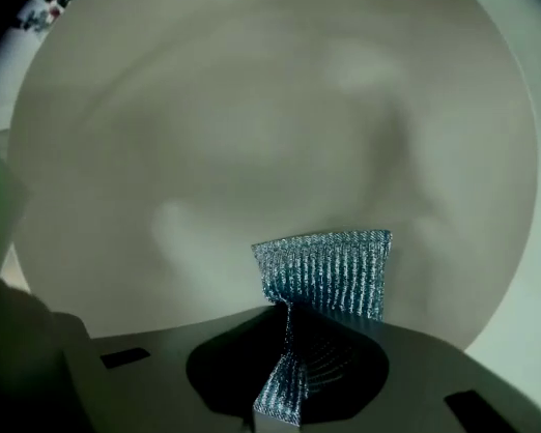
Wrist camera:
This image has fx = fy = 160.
Prompt: Is pixel <264, 235> more distant from the camera than 7 centimetres?
(A) No
(B) Yes
Response: (B) Yes

Prompt: Depth of pixel <210, 222> from the viewer?
(A) 1.4 centimetres
(B) 10.2 centimetres
(C) 2.8 centimetres
(D) 5.3 centimetres
Response: (B) 10.2 centimetres

Prompt: In the actual world, pixel <339, 280> is how far from pixel <263, 280>?
(A) 16.0 centimetres
(B) 9.3 centimetres
(C) 27.5 centimetres
(D) 5.4 centimetres
Response: (D) 5.4 centimetres

Prompt: Checking: how far is pixel <194, 201> from my camera right now?
(A) 5.2 centimetres
(B) 10.2 centimetres
Response: (B) 10.2 centimetres

Prompt: What's the depth to pixel <263, 280>?
(A) 51.8 centimetres
(B) 23.8 centimetres
(C) 10.9 centimetres
Response: (C) 10.9 centimetres

Prompt: Pixel <210, 222> and pixel <264, 235>: distance?
(A) 3.7 centimetres
(B) 1.6 centimetres
(C) 5.5 centimetres
(D) 2.5 centimetres
Response: (A) 3.7 centimetres

Prompt: Estimate, in the real 3D scene, the distance from pixel <194, 201> to pixel <248, 305>.
(A) 17.7 centimetres
(B) 8.1 centimetres
Response: (B) 8.1 centimetres

